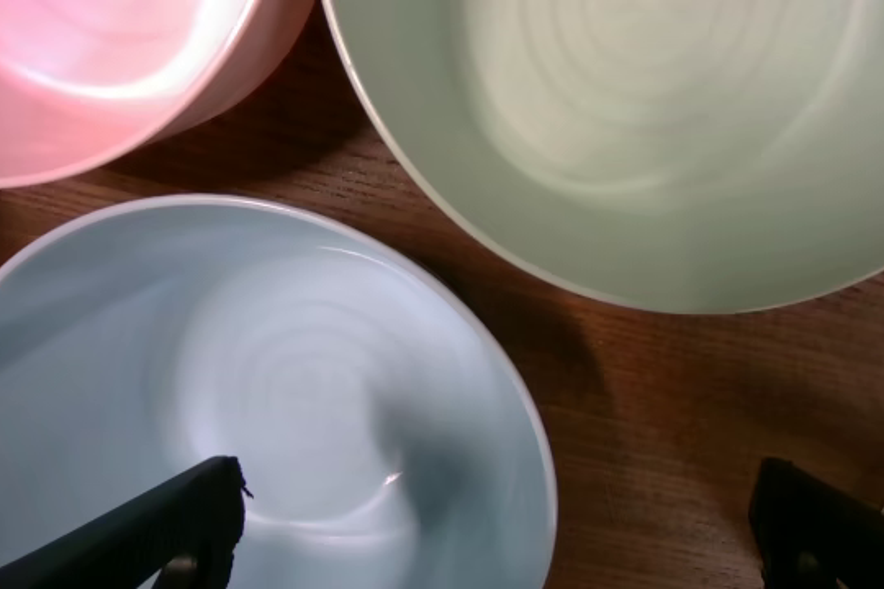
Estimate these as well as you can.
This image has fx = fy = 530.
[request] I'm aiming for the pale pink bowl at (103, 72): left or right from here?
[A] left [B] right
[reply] [A] left
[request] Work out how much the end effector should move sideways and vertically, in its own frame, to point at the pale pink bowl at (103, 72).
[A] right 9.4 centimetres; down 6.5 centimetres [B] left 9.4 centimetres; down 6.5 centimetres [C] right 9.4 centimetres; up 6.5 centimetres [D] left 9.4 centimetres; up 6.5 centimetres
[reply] [D] left 9.4 centimetres; up 6.5 centimetres
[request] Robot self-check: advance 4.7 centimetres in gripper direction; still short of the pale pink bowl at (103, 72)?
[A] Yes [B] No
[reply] [A] Yes
